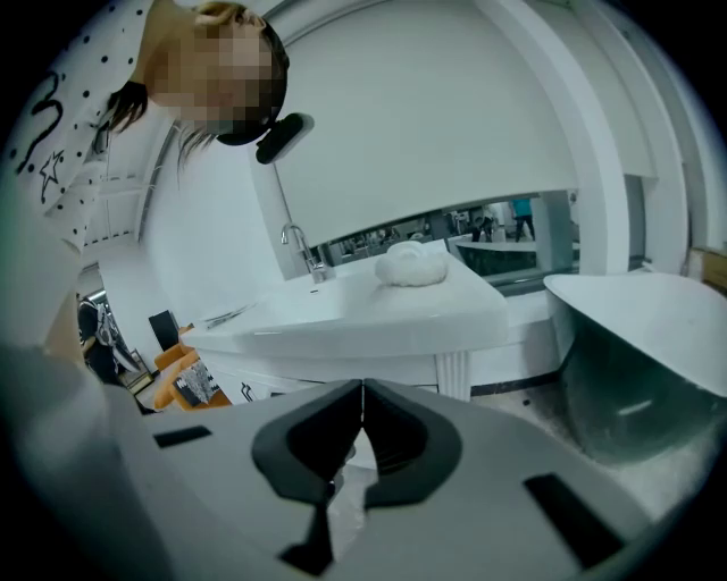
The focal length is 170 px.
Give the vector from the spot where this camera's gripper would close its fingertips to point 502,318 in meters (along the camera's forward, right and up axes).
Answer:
(0.033, 0.139, 0.026)

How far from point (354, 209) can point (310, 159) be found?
384 mm

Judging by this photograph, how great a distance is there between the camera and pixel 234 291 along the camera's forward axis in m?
1.025

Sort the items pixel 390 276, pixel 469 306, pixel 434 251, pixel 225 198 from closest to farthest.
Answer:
pixel 469 306, pixel 390 276, pixel 434 251, pixel 225 198

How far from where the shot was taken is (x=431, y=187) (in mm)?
667

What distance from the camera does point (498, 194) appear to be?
0.587 metres

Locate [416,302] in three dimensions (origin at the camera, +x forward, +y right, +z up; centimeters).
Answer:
(27.4, 8.3, -1.9)

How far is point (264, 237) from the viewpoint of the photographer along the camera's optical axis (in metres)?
0.796

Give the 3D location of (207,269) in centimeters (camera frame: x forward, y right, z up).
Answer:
(107.1, -126.1, 17.1)

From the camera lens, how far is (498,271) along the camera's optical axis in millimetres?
1187

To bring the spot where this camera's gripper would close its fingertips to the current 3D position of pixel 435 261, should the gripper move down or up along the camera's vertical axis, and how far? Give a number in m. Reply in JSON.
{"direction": "up", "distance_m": 0.113}

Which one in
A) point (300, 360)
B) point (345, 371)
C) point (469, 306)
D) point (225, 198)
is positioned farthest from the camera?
point (225, 198)

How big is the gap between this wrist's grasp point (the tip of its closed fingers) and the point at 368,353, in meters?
0.094

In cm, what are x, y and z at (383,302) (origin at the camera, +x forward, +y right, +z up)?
(31.1, 3.2, -2.1)

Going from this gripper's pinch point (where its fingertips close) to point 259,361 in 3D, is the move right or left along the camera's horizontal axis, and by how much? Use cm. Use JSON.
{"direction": "left", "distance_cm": 25.1}

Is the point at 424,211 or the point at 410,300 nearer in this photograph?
the point at 410,300

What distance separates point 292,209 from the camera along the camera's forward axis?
88.7 cm

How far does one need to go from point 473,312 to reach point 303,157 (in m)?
1.059

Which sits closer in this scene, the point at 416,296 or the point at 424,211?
the point at 416,296

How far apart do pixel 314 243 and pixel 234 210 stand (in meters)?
0.526

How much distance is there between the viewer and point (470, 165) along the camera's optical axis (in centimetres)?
57.8

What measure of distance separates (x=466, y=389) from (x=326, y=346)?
8.58 inches

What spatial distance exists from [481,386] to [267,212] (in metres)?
1.452

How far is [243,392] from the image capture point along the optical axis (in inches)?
18.26

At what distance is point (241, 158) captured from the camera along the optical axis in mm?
673

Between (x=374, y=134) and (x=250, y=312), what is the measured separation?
38.75 inches
